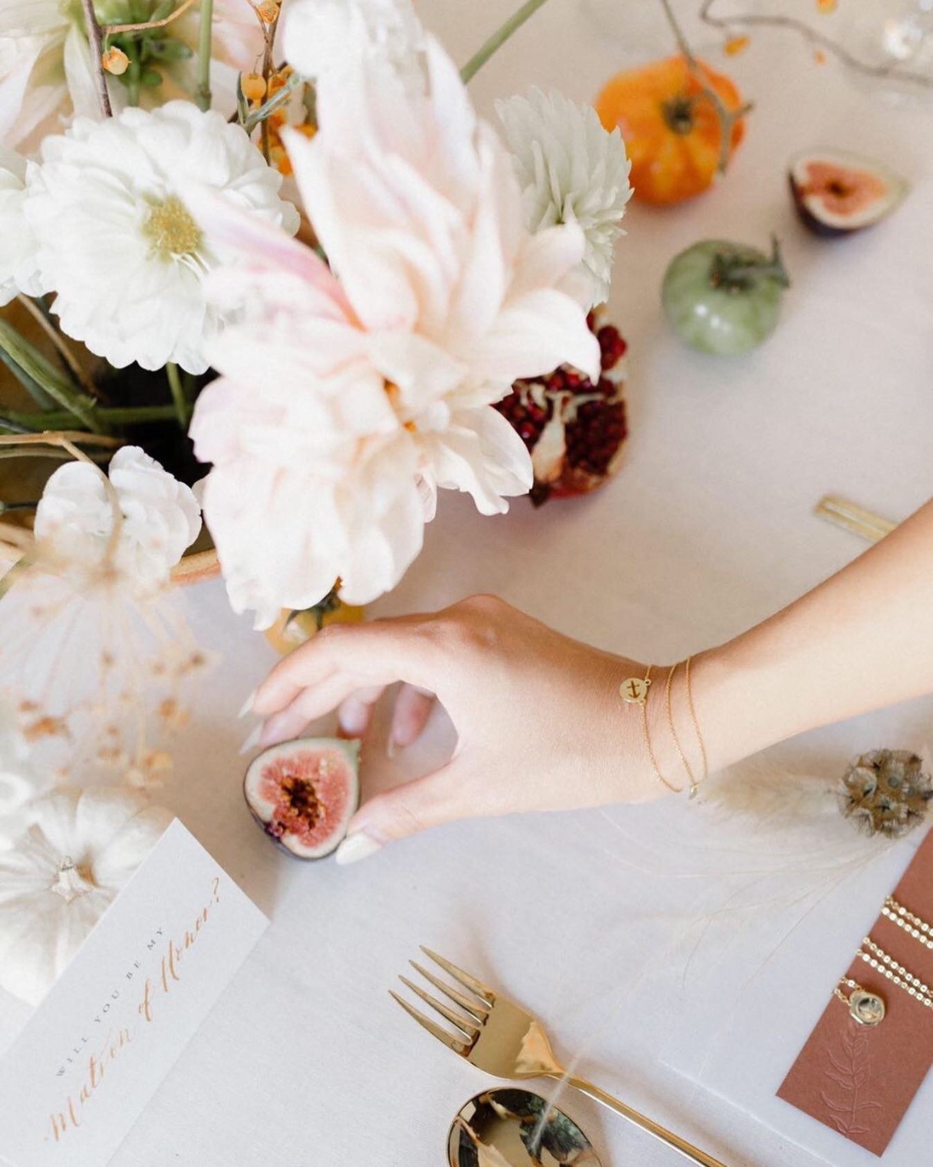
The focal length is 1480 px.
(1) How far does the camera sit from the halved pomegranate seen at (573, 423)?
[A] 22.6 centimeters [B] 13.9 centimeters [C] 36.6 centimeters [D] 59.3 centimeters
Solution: D
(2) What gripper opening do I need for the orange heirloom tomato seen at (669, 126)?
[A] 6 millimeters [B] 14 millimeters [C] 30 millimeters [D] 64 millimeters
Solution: D
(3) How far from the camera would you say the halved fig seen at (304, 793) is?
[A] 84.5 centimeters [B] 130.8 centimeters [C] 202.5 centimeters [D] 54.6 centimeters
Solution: D
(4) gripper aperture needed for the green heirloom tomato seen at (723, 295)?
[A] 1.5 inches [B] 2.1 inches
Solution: B
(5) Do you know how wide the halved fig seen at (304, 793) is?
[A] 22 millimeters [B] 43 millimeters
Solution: B
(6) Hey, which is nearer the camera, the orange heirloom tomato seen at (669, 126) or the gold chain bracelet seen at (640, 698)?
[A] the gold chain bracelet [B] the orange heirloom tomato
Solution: A
